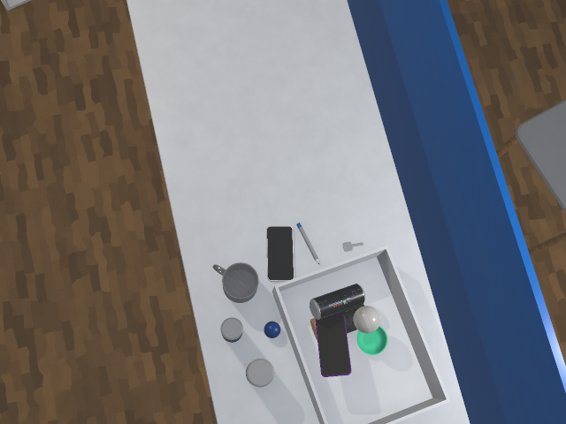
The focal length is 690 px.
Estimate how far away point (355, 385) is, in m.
1.737
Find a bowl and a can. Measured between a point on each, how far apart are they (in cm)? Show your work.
Bowl: pixel (372, 341), depth ≈ 176.2 cm
Can: pixel (337, 301), depth ≈ 166.9 cm
Offset across the image ≈ 15.1 cm
Depth offset = 176.2 − 166.9 = 9.3 cm
Distance = √(offset across the image² + depth offset²) = √(15.1² + 9.3²) = 17.7 cm
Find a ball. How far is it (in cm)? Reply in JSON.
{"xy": [271, 329], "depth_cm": 171.6}
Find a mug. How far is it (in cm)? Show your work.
Pixel: (239, 282)
Edges: (223, 286), (255, 271)
Apparent size = √((255 − 223)² + (286 − 271)²) = 35 px
Physical size ≈ 9.4 cm
Distance from the camera = focal length × physical size / apparent size = 690 × 9.4 / 35 = 185.3 cm
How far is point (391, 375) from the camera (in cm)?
174.9
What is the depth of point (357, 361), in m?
1.751
